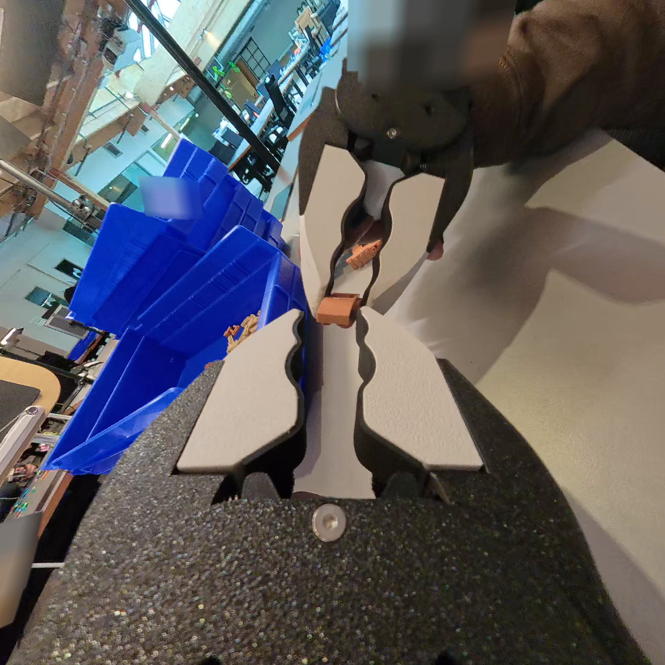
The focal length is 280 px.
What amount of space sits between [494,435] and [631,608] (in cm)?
11.9

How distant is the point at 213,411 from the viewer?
76 millimetres

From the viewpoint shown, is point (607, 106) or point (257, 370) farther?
point (607, 106)

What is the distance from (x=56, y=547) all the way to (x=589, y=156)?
2.033 metres

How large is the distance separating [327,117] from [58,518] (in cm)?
187.7

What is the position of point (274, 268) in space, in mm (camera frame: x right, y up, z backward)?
(-67, 74, -322)

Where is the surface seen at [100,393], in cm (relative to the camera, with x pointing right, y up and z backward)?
(-31.3, -8.2, -37.7)

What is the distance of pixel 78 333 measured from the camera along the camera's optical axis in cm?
271.0

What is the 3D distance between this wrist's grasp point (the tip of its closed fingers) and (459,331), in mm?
124

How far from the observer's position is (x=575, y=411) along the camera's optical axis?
15.0cm

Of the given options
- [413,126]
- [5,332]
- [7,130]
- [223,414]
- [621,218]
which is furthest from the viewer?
[5,332]

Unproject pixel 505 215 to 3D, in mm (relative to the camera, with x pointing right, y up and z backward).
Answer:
(153, 104, -247)

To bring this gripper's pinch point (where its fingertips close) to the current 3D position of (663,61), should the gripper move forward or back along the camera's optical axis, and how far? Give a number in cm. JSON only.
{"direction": "forward", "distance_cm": 5.2}

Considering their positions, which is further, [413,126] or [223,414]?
[413,126]

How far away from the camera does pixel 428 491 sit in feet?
0.209

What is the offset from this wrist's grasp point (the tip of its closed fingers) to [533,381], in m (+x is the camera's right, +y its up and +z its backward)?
(0.122, -0.039, -0.025)

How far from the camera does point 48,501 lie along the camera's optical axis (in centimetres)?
114.6

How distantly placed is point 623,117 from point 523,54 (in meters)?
0.105

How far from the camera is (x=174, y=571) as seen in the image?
44 mm

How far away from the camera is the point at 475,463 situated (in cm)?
6.3

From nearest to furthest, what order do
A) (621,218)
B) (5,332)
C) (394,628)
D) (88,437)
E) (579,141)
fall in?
(394,628) → (621,218) → (579,141) → (88,437) → (5,332)

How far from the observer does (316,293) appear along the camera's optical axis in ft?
0.505

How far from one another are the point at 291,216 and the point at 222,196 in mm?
209

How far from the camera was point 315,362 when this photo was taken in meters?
0.310

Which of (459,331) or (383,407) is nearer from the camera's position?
(383,407)

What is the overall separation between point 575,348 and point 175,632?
0.209 meters

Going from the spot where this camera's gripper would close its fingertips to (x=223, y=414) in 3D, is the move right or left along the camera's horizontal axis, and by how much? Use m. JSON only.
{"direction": "left", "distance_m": 0.028}
